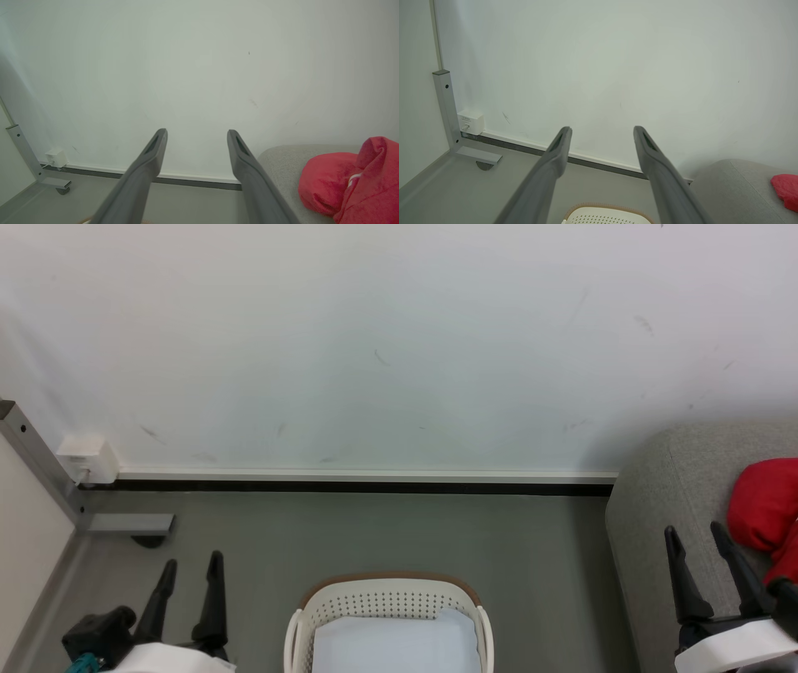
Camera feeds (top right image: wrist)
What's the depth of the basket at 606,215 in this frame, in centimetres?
approximately 47.7cm
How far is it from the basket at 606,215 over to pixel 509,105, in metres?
approximately 0.562m
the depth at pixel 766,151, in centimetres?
approximately 70.5cm
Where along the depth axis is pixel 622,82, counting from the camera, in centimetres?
approximately 57.6cm
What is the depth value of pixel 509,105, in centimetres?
approximately 63.5cm
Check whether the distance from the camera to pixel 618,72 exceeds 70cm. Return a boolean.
false
